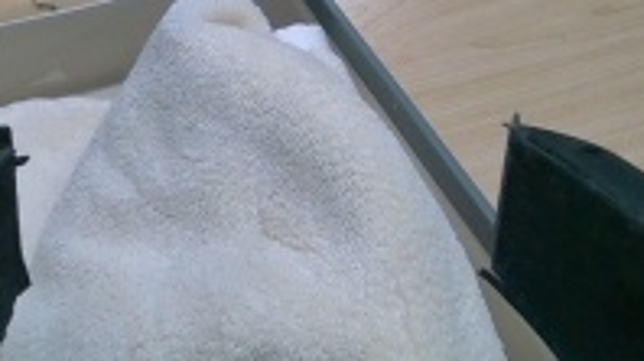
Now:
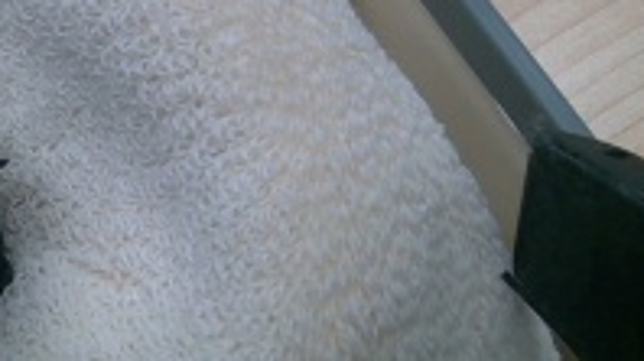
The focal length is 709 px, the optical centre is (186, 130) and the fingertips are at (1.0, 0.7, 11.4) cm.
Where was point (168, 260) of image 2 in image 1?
[331, 242]
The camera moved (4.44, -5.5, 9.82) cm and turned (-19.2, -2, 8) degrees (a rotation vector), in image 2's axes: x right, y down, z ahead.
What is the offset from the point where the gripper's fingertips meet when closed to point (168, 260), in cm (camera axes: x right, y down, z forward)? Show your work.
Match in image 1: (331, 242)
Lens distortion: small
Corrected for the turn = (331, 242) rotated by (19.2, 2, -8) degrees = (356, -21)
Parallax in y = -21 − 260 = -281 px
Pixels from centre = -21 − 130 = -151 px
Depth = (focal length × move down − pixels from centre × move ahead) / parallax = (709 × (-5.5) − (-151) × 9.82) / (-281) = (-3899.5 − (-1482.82)) / (-281) = -2416.68 / (-281) = 8.6 cm
Right of the camera = (x − centre x) × depth / focal length = (168 − 186) × 8.6 / 709 = -0.2 cm
Down from the camera = (y − centre y) × depth / focal length = (260 − 130) × 8.6 / 709 = 1.6 cm
From the fingertips = (right, down, depth) − fingertips = (-0.2, 1.6, 8.6) − (1.0, 0.7, 11.4) = (-1.2, 0.9, -2.8) cm
Between the fingers? maybe
